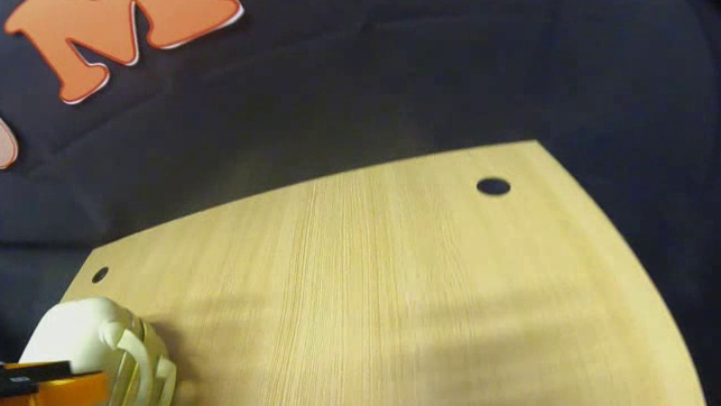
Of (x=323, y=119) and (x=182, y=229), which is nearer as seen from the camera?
(x=323, y=119)

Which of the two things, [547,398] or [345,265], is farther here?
[345,265]

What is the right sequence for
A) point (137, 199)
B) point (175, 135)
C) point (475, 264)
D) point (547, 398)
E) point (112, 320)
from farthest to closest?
point (137, 199), point (175, 135), point (475, 264), point (112, 320), point (547, 398)

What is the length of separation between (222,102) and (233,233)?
0.271 meters

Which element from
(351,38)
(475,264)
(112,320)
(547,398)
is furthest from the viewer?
(351,38)

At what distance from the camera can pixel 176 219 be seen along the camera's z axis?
2.446ft

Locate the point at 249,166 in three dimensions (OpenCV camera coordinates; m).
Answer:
(-0.205, -0.085, 0.664)

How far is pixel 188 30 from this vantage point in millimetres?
448

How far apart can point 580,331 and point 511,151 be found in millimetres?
412

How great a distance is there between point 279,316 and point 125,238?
0.588m

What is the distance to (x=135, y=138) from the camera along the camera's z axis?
0.575 m

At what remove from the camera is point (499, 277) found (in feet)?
1.339

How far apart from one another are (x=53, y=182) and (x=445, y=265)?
32.37 inches

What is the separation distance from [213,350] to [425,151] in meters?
0.520

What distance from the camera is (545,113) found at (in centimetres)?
58.9

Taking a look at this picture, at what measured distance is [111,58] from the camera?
17.58 inches

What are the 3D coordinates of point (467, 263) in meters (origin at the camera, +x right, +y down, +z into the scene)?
(0.137, 0.080, 0.441)

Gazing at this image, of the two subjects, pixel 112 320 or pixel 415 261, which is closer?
pixel 112 320

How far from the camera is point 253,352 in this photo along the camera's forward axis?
395 millimetres

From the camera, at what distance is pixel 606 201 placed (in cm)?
65.8

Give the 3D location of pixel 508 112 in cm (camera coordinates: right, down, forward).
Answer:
(26.4, -19.7, 59.5)

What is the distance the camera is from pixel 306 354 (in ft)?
1.232

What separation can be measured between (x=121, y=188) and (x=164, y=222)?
0.471ft
